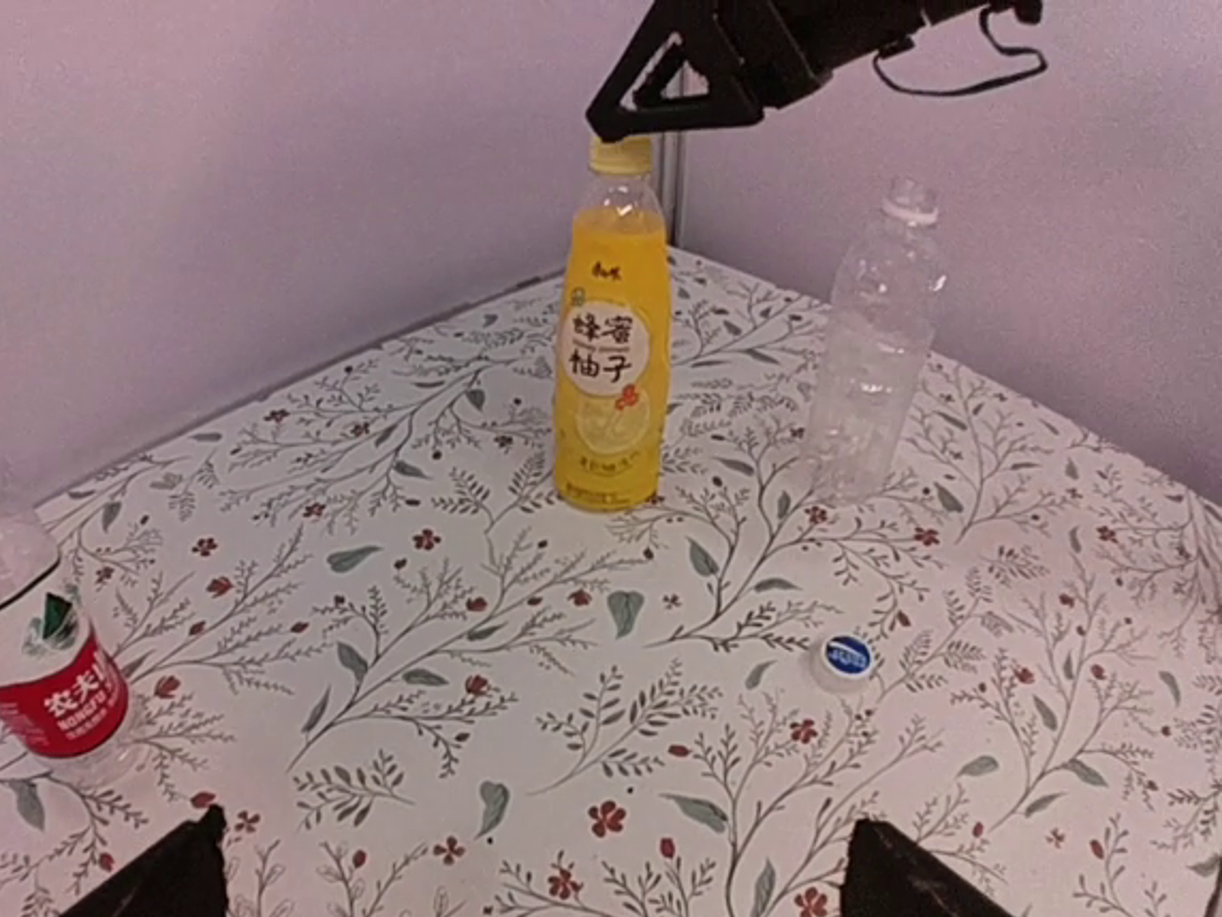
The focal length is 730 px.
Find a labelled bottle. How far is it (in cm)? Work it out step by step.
Location: (616, 298)
Opposite edges: (560, 323), (669, 323)
Span in the image = 669 - 560 = 109 px
Physical span ≈ 5.8 cm
Distance = focal length · physical span / span in the image = 730 · 5.8 / 109 = 38.8 cm
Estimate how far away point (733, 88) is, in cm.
24.9
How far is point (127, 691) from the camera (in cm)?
29.6
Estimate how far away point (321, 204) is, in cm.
54.5
